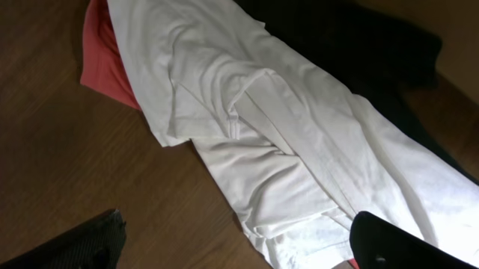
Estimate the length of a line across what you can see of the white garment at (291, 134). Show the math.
Physical size ~ 19.9 cm
Edge pixels: (233, 209), (335, 79)
Size in pixels = sqrt((335 - 233)**2 + (209 - 79)**2) = 165 px
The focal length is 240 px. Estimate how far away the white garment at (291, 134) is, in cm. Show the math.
Distance from the camera = focal length * physical size / size in pixels = 240 * 19.9 / 165 = 28.9 cm
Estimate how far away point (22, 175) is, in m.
0.280
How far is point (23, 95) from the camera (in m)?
0.288
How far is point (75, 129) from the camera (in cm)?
29.0
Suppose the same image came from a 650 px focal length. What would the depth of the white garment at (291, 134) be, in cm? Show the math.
Distance from the camera = focal length * physical size / size in pixels = 650 * 19.9 / 165 = 78.4 cm
